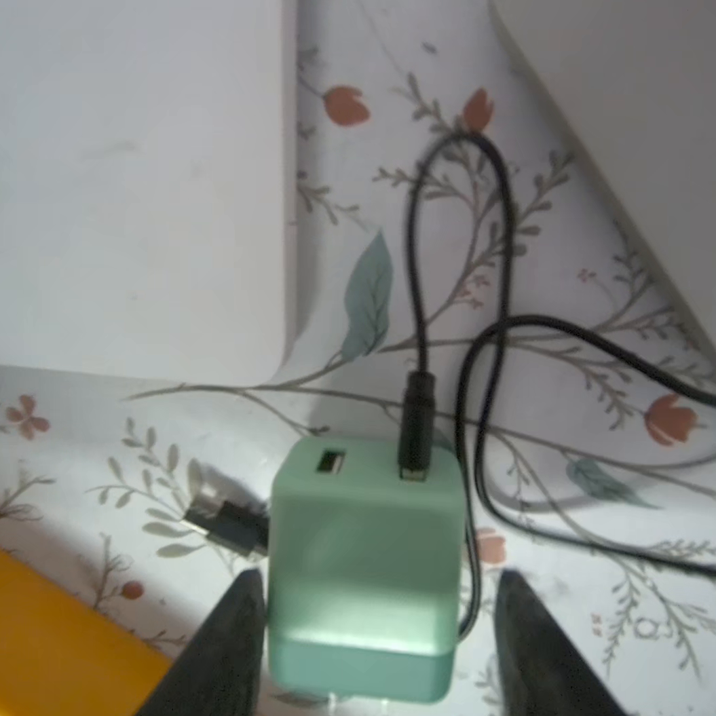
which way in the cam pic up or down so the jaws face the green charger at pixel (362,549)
Up.
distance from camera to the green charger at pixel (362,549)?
3.4 in.
